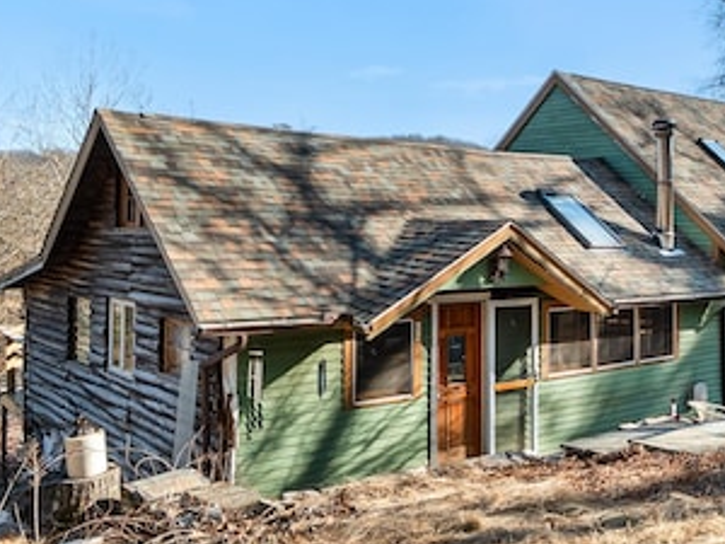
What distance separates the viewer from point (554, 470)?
1003 centimetres

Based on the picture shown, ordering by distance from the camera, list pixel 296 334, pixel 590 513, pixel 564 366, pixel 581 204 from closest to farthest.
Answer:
pixel 590 513 < pixel 296 334 < pixel 564 366 < pixel 581 204

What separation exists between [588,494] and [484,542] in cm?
198

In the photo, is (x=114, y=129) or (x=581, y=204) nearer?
(x=114, y=129)

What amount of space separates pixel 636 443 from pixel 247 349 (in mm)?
5085

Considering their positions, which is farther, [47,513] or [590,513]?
[47,513]

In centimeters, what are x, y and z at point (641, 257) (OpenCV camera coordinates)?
(455, -23, 1339)

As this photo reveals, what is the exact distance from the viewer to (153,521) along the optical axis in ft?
27.3

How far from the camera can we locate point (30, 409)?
16.2 m

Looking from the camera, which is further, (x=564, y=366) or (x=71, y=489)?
(x=564, y=366)

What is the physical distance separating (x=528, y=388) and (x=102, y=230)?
21.6 ft

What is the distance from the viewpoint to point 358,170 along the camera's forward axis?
42.4ft

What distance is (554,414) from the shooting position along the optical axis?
1214 centimetres

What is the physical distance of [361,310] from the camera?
32.5 ft

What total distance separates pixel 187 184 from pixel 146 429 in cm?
332

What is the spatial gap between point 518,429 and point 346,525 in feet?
15.0

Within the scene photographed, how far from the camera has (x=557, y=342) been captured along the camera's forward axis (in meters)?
12.1

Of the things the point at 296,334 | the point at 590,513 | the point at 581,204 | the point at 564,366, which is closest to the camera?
the point at 590,513

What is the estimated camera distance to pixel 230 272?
9.87 m

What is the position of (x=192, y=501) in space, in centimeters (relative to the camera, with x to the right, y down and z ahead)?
(-157, 218, 867)

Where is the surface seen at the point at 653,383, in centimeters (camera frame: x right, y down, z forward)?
(466, 179, 1319)

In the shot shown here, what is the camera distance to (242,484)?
9815mm

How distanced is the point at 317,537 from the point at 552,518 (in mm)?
2067
